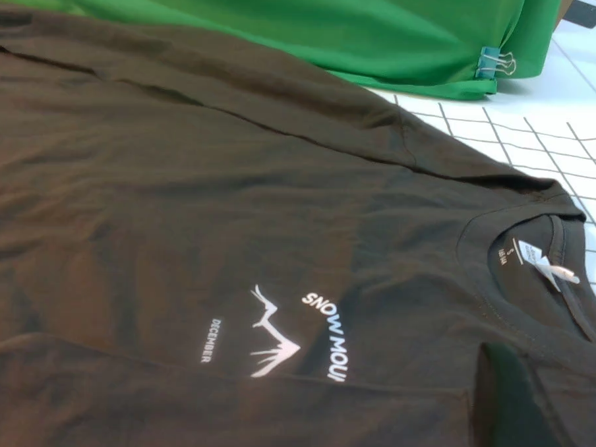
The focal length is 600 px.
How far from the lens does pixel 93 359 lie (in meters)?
0.293

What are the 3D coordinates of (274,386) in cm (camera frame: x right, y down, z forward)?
(-1.1, 7.9, 29.4)

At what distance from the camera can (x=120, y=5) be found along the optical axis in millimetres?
615

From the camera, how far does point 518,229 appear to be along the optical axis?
43.9 cm

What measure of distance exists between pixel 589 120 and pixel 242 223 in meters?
0.448

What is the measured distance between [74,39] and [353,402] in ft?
1.428

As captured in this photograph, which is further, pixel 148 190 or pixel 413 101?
pixel 413 101

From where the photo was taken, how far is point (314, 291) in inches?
13.92

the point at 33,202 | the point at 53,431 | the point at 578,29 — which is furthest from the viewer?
the point at 578,29

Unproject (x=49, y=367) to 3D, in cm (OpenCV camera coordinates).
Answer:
(-11.3, 6.6, 28.6)

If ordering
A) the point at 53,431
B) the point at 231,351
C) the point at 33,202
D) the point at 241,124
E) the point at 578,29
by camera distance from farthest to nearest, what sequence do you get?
the point at 578,29 > the point at 241,124 > the point at 33,202 > the point at 231,351 > the point at 53,431

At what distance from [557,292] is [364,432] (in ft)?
0.603

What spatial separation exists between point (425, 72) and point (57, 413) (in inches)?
19.52

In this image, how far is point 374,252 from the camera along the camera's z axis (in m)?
0.391

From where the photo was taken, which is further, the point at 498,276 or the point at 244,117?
the point at 244,117

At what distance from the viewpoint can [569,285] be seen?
15.42 inches

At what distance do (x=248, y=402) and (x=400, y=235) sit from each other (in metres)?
0.176

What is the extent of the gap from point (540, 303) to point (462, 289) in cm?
5.2

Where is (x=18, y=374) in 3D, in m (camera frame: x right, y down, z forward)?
(-0.123, 0.067, 0.280)

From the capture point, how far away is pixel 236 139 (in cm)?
48.5

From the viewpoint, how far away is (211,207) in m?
0.407

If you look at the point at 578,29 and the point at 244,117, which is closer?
the point at 244,117

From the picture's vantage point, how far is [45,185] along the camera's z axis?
15.70 inches
